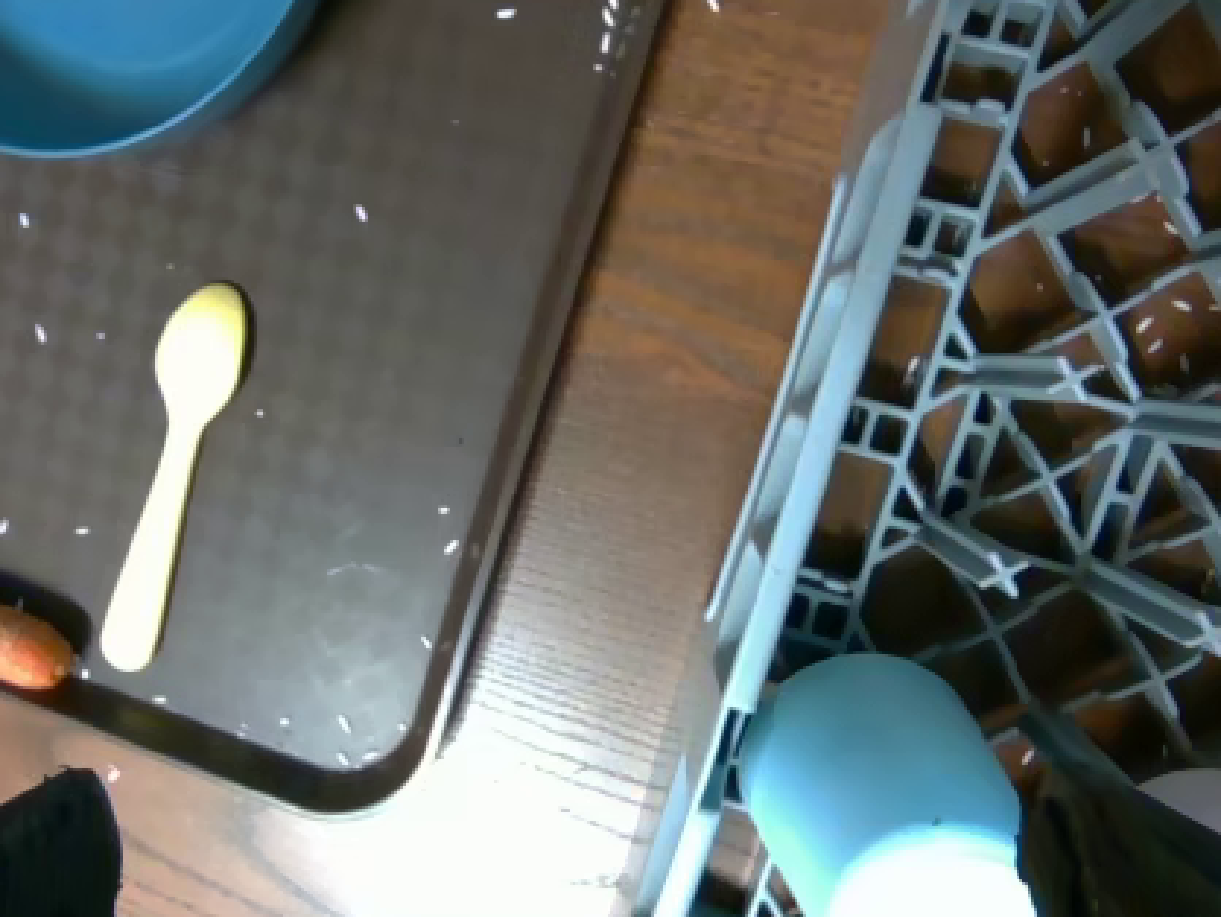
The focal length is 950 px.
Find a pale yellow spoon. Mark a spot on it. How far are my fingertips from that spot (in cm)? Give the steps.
Where the fingertips would meet: pixel (549, 848), depth: about 9.5 cm
Pale yellow spoon: pixel (205, 331), depth: about 36.0 cm
Forward = object depth - fingertip depth = 36.0 - 9.5 = 26.5 cm
Right of the fingertips: about -13.1 cm
Down from the fingertips: about -9.9 cm
Straight-line distance = sqrt(forward^2 + right^2 + down^2) = sqrt(26.5^2 + (-13.1)^2 + (-9.9)^2) = 31.2 cm
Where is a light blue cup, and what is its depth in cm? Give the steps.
Location: (883, 801)
Edges: (800, 901), (1008, 783)
Span in pixels = sqrt((1008 - 800)^2 + (901 - 783)^2) = 239 px
True span: about 6.1 cm
Distance from the camera = focal length * true span / span in pixels = 950 * 6.1 / 239 = 24.2 cm
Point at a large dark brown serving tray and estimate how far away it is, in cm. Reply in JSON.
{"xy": [389, 197], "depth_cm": 34.8}
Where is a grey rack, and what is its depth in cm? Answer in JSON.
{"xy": [1166, 509], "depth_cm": 30.4}
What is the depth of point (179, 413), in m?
0.368
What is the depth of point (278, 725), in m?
0.384
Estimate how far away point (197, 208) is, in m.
0.361
